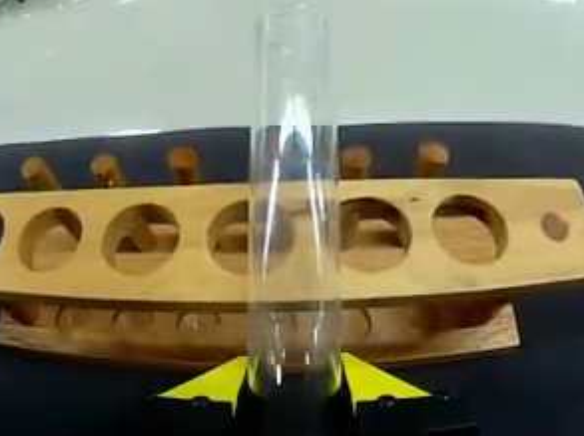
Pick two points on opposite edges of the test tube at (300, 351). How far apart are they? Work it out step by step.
Actual size ≈ 2.2 cm
Edge pixels: (250, 351), (339, 351)
Size in pixels = 339 - 250 = 89 px
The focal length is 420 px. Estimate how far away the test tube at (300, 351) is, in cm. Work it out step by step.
Distance from the camera = focal length * actual size / size in pixels = 420 * 2.2 / 89 = 10.4 cm
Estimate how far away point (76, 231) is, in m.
0.113
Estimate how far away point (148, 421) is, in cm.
8.2
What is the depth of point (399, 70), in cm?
158.1
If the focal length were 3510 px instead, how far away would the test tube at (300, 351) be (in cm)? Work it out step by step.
Distance from the camera = focal length * actual size / size in pixels = 3510 * 2.2 / 89 = 86.8 cm
